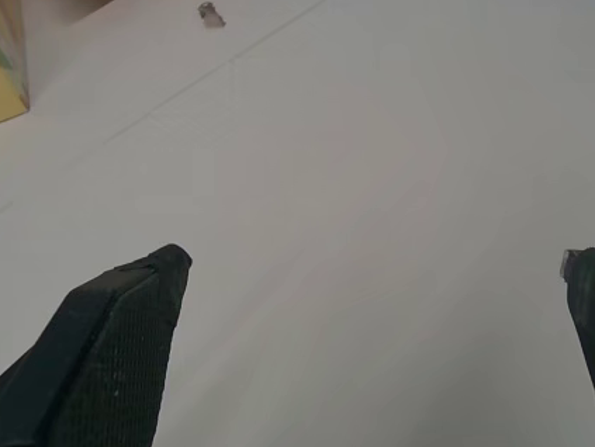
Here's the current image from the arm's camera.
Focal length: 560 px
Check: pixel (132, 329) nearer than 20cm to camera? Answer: yep
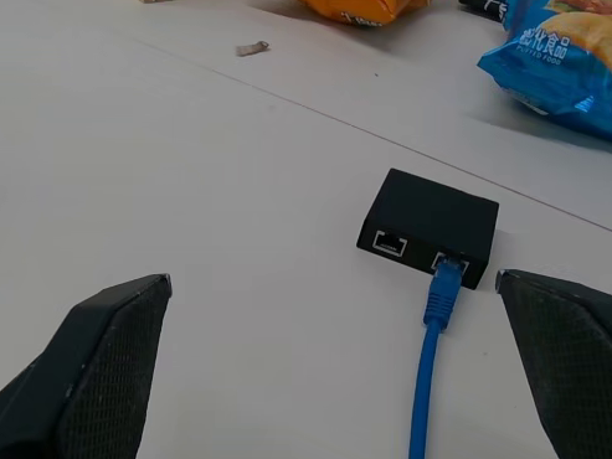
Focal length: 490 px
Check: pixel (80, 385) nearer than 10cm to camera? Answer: yep
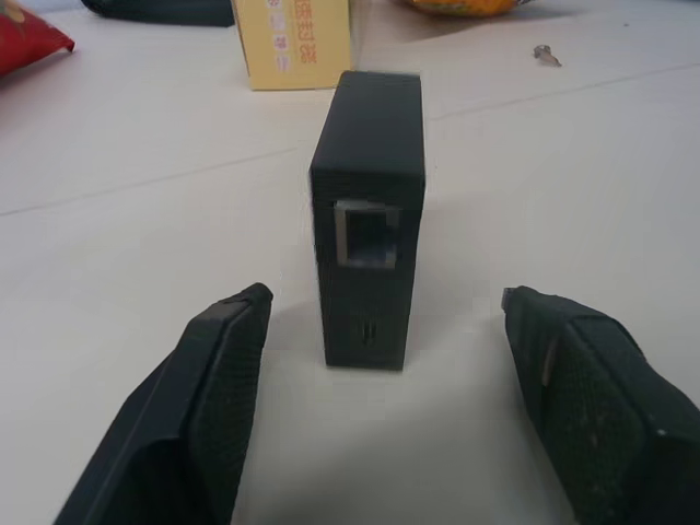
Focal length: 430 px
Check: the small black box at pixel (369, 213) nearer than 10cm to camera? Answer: yep
